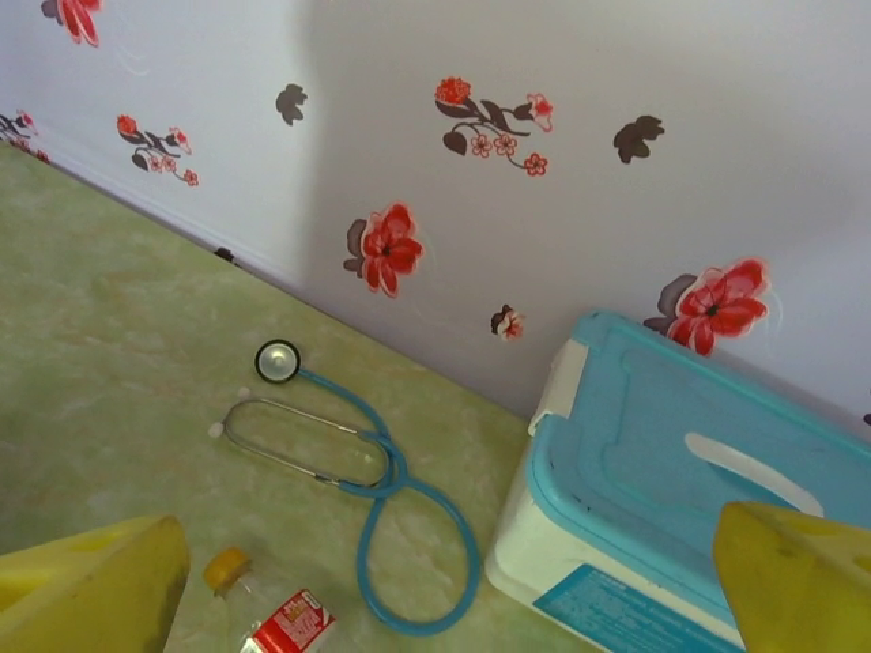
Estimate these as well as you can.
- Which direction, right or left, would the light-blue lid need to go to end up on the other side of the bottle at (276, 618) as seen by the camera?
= left
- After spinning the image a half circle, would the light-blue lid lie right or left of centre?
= left
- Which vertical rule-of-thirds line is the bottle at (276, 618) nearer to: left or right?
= left
